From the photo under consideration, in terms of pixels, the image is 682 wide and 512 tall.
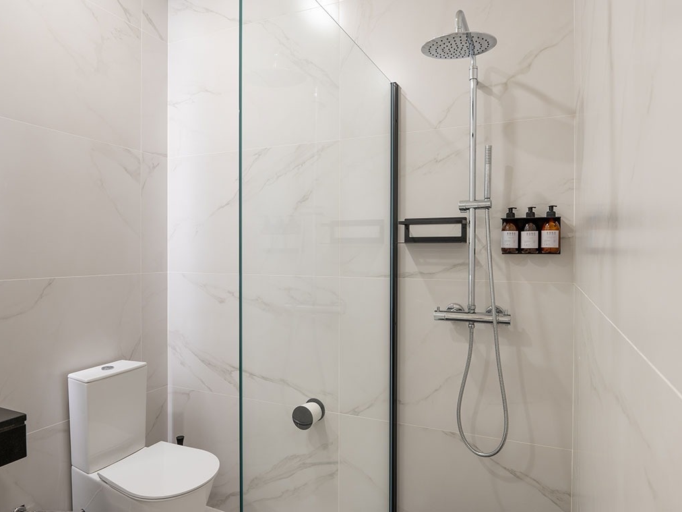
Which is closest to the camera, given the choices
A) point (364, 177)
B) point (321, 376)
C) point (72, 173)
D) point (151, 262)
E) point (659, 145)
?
point (659, 145)

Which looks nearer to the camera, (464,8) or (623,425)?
(623,425)

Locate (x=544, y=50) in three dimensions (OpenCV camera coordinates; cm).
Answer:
(70, -71, 147)

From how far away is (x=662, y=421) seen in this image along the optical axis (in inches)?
10.9

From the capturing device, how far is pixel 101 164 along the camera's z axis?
6.57 ft

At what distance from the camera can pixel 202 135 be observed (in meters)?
2.24

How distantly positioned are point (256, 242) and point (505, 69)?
1157 millimetres

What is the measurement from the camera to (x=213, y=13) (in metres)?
2.20

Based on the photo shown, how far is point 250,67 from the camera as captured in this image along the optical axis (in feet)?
3.01

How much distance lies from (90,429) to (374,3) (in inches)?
81.4

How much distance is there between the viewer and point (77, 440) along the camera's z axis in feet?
5.99

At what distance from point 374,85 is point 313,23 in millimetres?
475

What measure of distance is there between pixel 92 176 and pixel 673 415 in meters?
2.19

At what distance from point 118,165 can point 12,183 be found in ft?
1.54

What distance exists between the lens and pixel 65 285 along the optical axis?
186cm

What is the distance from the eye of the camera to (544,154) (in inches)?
58.2

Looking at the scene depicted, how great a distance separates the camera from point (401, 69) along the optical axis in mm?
1682

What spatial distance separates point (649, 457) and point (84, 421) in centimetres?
203

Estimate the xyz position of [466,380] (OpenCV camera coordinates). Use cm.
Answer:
(45, 44, 154)

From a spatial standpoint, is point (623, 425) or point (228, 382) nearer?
point (623, 425)

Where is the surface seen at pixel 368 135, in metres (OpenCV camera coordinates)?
(0.09, -0.40, 1.44)

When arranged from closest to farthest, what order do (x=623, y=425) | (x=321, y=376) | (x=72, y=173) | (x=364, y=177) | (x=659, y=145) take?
1. (x=659, y=145)
2. (x=623, y=425)
3. (x=321, y=376)
4. (x=364, y=177)
5. (x=72, y=173)

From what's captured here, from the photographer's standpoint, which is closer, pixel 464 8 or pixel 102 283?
pixel 464 8
